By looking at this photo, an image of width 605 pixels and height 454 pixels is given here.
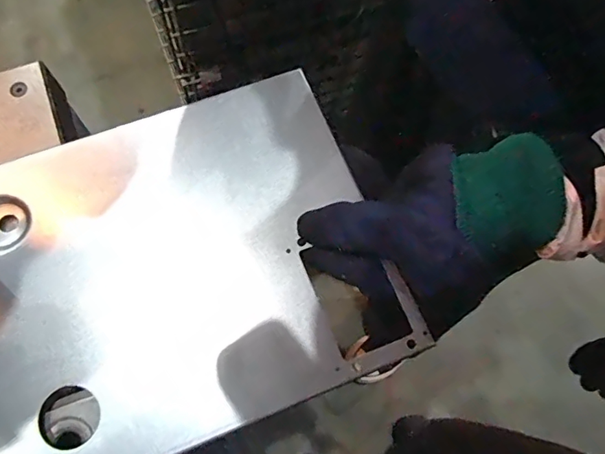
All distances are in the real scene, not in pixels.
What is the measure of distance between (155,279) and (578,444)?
3.276ft

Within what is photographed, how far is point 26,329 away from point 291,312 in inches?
6.05

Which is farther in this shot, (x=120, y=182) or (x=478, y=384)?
(x=478, y=384)

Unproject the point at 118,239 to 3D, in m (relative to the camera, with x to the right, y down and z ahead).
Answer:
(-0.115, 0.008, 0.288)

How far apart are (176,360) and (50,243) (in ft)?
0.349

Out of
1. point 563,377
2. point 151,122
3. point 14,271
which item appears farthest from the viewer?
point 563,377

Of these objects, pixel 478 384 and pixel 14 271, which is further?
pixel 478 384

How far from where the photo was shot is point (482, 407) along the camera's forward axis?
3.580 feet

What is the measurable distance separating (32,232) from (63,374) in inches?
3.51

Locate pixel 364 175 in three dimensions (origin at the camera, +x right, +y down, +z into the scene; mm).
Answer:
(39, -33, 311)

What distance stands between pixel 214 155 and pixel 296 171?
0.056 m

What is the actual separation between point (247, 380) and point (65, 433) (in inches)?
4.08

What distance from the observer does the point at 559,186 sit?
0.273 metres

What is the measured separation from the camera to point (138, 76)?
1329 millimetres

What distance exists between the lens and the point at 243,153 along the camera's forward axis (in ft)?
1.028

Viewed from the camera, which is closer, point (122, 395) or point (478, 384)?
point (122, 395)

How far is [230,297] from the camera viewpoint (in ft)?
0.933

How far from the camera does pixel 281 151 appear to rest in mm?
315

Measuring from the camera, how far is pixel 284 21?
2.416 feet

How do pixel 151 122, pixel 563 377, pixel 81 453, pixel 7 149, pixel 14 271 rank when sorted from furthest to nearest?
pixel 563 377
pixel 7 149
pixel 151 122
pixel 14 271
pixel 81 453

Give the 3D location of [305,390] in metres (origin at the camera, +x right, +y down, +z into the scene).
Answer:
(0.001, 0.092, 0.269)

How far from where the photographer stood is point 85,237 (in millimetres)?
285

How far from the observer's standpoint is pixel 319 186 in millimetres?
302
